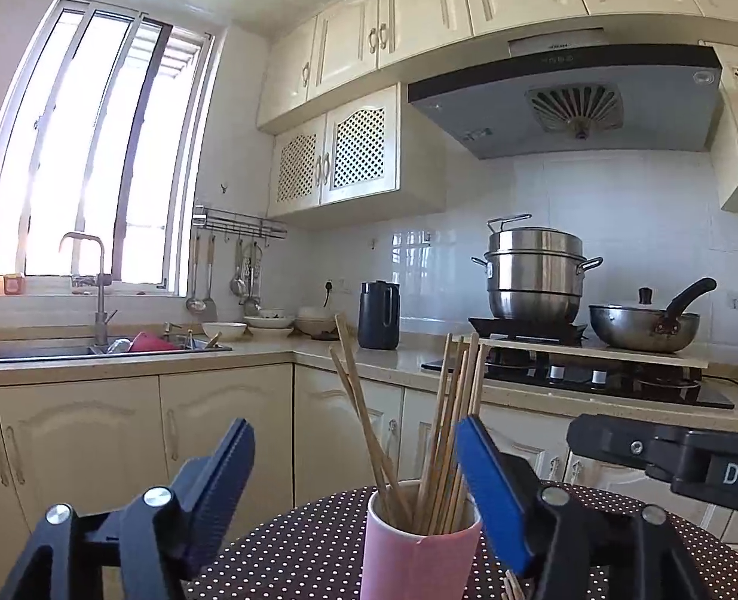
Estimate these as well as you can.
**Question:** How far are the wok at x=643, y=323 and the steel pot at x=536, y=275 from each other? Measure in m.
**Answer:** 0.295

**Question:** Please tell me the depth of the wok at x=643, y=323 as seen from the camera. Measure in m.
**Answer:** 0.631

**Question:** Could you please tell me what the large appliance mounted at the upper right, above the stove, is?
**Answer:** A range hood

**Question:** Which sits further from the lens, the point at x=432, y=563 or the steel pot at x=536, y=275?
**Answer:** steel pot at x=536, y=275

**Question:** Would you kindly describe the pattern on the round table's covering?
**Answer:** It has small white dots on a dark background.

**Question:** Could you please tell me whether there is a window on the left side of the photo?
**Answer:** Yes, there is.

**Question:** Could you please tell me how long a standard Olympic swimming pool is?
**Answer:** A standard Olympic swimming pool is 50 metres long.

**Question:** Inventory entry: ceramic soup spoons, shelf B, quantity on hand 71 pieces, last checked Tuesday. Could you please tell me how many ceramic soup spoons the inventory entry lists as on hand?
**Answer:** 71 pieces

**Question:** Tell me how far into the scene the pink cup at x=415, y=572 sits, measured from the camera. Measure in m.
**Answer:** 0.179

